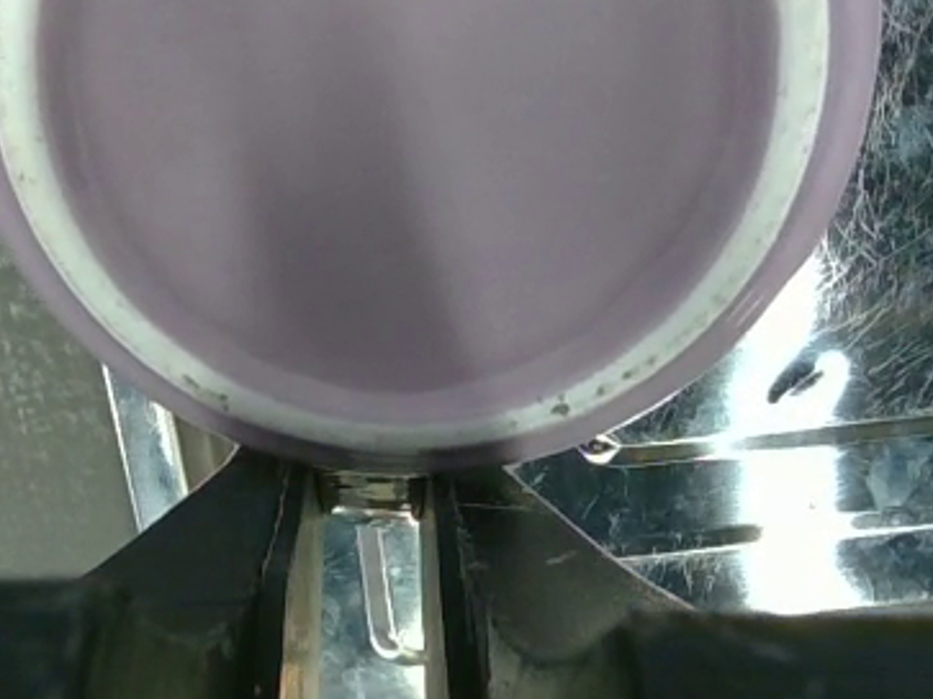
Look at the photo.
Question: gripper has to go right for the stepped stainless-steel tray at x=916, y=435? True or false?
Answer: True.

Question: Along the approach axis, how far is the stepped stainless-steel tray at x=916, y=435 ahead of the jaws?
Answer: About 0.024 m.

